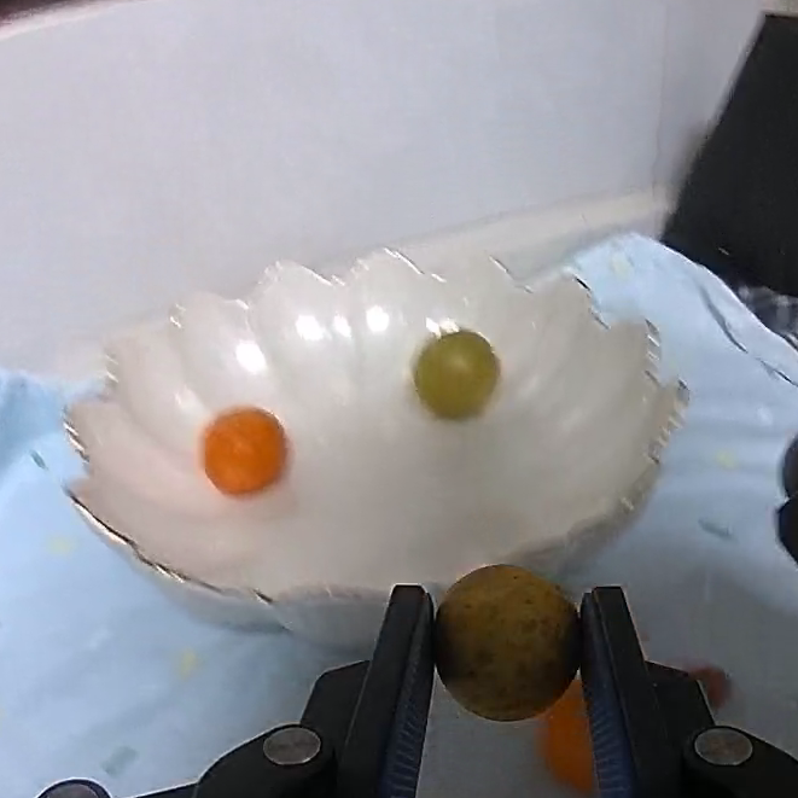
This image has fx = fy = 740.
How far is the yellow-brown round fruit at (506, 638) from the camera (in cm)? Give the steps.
Real span ≈ 2.6 cm
Edges: (506, 565), (506, 721)
Span in the image = 721 − 565 = 156 px
Distance from the camera = focal length × real span ÷ span in the image = 740 × 2.6 ÷ 156 = 12.3 cm
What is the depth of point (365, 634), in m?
0.246
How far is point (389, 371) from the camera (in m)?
0.434
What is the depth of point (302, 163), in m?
0.422
